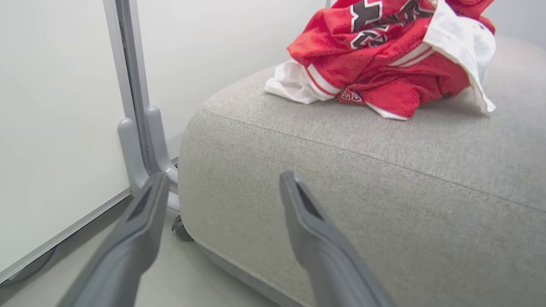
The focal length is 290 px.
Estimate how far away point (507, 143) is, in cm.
26.2
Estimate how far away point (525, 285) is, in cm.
22.0
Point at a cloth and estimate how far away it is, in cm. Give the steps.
Position in the image: (372, 65)
Opposite edges: (308, 23), (494, 44)
Size in the image = sqrt((494 - 308)^2 + (44 - 23)^2) = 187 px
True size: about 18.9 cm
Depth = focal length * true size / size in the image = 290 * 18.9 / 187 = 29.3 cm
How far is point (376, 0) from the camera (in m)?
0.281
